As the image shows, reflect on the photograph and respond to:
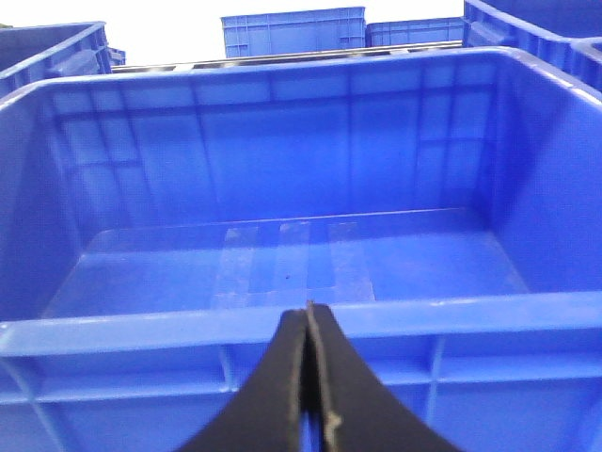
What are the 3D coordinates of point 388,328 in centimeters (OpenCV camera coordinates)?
(2.5, 3.4, 13.9)

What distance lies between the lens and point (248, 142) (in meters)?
0.421

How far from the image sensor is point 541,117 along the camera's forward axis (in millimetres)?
328

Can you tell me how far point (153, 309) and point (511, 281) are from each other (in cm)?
28.8

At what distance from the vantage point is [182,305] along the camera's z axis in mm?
377

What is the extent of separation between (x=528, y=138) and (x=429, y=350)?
0.840 ft

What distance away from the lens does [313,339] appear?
0.095 meters

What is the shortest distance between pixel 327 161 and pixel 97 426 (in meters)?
0.303

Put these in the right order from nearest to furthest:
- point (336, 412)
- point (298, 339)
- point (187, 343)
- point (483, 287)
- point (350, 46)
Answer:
1. point (336, 412)
2. point (298, 339)
3. point (187, 343)
4. point (483, 287)
5. point (350, 46)

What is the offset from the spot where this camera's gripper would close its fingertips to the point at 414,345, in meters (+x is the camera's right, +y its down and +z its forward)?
(0.034, 0.009, 0.030)

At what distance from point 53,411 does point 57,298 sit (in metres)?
0.252

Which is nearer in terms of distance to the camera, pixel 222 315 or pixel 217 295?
pixel 222 315

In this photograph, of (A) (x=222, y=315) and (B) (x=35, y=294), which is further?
(B) (x=35, y=294)

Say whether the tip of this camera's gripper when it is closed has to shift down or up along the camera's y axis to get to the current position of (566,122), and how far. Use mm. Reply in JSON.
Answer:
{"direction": "up", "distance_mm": 91}

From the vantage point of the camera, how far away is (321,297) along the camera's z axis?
14.60 inches

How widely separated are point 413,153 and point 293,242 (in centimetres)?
13.8

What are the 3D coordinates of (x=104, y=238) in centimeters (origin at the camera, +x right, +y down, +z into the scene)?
(-19.8, 2.2, 45.9)

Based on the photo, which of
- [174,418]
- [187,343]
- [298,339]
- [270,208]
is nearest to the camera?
[298,339]

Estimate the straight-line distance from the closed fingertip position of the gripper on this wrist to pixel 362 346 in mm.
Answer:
37

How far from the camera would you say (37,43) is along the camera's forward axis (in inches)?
25.50

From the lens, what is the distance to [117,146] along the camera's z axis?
42.5cm

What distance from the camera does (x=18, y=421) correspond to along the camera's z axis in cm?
17.3

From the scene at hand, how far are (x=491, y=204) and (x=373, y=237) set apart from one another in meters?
0.109

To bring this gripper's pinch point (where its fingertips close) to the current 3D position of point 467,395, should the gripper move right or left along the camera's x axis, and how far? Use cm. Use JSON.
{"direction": "right", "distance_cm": 5.6}

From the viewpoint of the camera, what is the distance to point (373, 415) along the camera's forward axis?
0.229 feet

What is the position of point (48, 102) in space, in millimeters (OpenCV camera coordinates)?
(-219, -97, 398)
